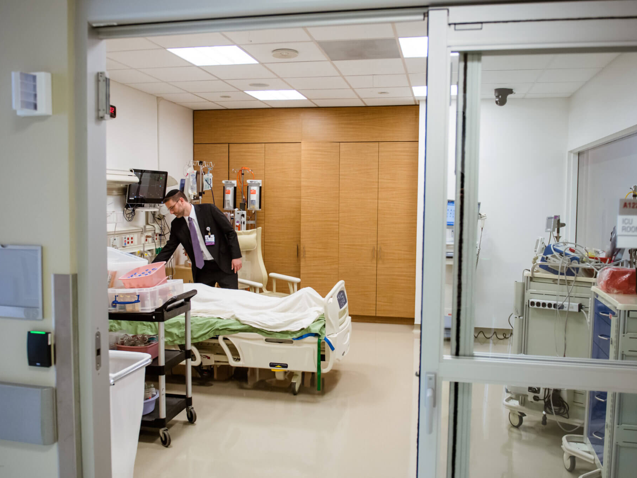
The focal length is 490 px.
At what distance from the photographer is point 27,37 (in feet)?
5.39

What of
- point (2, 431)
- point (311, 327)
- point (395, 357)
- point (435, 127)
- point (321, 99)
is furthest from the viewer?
point (321, 99)

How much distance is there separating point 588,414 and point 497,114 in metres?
1.02

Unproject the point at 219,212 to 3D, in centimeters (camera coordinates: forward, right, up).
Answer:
(491, -98, 26)

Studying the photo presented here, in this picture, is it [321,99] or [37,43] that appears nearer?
[37,43]

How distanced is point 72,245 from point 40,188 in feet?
0.73

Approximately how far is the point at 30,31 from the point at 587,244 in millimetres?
1941

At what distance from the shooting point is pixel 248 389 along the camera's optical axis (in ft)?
13.1

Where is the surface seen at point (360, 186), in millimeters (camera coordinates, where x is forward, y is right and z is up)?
(6152, 521, 653)

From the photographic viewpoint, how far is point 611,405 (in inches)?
63.4

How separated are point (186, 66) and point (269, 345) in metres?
2.54

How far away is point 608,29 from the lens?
1339 millimetres

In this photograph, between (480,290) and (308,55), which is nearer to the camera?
(480,290)

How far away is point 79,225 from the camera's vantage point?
65.3 inches

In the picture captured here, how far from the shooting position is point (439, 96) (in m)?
1.41

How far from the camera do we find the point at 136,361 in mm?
2477

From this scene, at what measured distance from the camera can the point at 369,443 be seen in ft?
10.2

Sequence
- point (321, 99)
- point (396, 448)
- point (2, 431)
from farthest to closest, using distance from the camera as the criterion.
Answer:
point (321, 99) > point (396, 448) > point (2, 431)

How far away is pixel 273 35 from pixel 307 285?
3.50 meters

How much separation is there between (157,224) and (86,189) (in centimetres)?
422

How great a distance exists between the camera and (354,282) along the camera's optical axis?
6230 mm

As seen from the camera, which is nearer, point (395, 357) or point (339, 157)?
point (395, 357)

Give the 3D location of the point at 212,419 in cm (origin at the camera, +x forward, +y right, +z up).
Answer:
(345, -74, -127)
